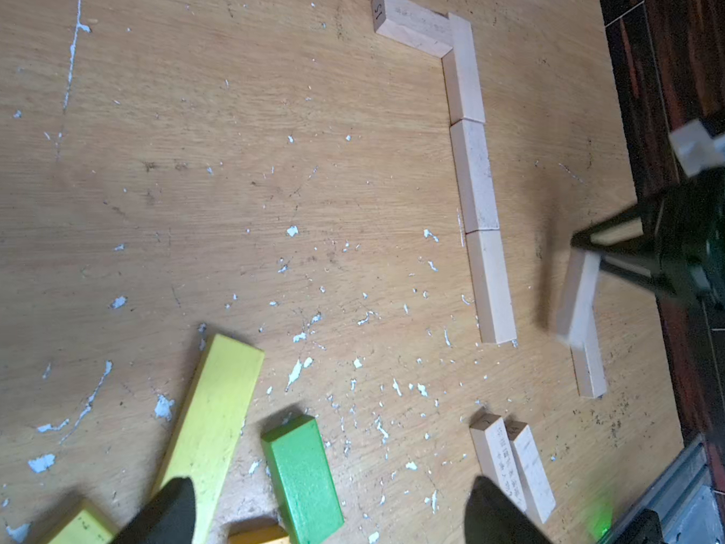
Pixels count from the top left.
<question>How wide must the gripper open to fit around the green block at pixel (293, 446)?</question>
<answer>3.2 cm.</answer>
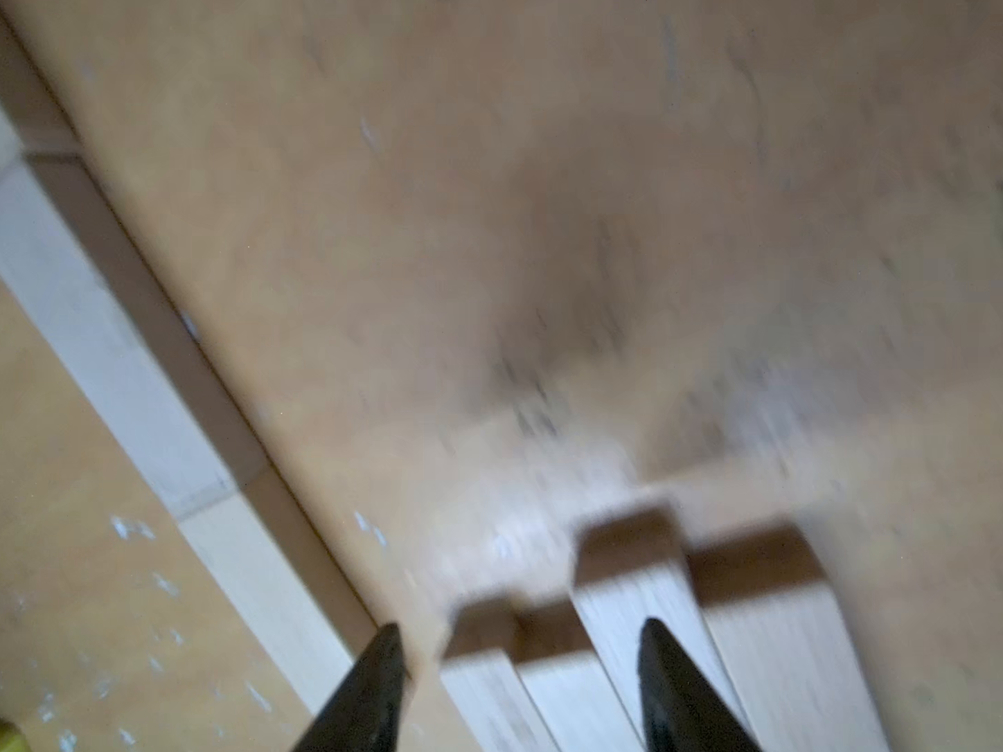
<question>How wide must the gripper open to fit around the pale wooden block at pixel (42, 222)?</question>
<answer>3.1 cm.</answer>
